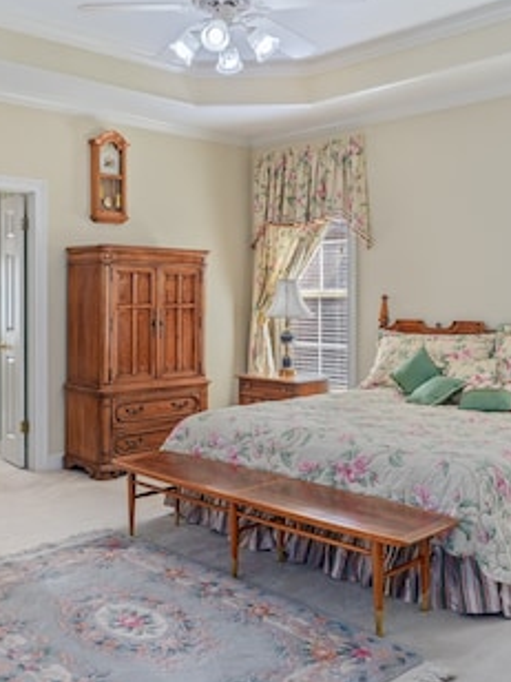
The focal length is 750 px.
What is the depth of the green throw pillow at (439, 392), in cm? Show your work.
Endpoints: (407, 399), (464, 383)
True span ≈ 37.6 cm
Span in pixels = √((464 − 407)² + (399 − 383)²) = 59 px
Distance from the camera = focal length × true span ÷ span in pixels = 750 × 37.6 ÷ 59 = 478.0 cm
